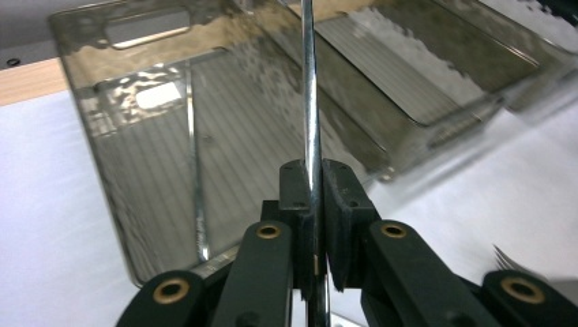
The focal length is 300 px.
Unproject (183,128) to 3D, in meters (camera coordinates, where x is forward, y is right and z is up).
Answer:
(0.279, -0.100, 0.033)

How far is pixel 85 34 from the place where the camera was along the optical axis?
11.01 inches

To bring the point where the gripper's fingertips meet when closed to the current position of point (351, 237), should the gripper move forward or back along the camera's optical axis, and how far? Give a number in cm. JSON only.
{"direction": "back", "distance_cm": 3.6}

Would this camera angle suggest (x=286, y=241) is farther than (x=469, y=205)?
No

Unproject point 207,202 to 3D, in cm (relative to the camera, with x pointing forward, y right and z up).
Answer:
(23.6, -6.5, -3.1)

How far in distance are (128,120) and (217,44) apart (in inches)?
5.38

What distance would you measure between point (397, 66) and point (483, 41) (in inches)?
3.77

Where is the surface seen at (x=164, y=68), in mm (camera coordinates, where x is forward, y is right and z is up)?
(329, -139, 106)

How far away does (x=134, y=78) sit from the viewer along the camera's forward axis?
1.038ft

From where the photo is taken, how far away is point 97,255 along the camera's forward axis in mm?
208

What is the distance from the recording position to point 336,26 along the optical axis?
1.326ft

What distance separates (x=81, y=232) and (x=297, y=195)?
0.21 metres

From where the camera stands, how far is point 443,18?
1.003 ft

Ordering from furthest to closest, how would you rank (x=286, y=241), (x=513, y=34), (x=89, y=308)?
1. (x=513, y=34)
2. (x=89, y=308)
3. (x=286, y=241)

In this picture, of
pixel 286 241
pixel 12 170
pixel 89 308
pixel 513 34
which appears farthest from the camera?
pixel 513 34

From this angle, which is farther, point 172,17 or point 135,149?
point 172,17

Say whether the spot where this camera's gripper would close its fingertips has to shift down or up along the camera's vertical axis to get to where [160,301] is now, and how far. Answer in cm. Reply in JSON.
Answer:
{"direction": "down", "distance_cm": 1.8}

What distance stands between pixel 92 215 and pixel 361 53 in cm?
33.4

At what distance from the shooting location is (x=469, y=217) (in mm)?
247

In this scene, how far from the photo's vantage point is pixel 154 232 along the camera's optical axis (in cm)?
22.0

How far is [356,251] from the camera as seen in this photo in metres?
0.08

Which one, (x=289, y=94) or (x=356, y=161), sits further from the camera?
(x=289, y=94)

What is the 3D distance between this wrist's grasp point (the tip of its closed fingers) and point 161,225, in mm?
158

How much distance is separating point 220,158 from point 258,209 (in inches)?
2.36

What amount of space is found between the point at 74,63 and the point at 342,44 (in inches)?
11.69

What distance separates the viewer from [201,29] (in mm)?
324

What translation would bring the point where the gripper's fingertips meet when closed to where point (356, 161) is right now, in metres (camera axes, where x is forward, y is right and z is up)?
(0.102, 0.039, 0.009)
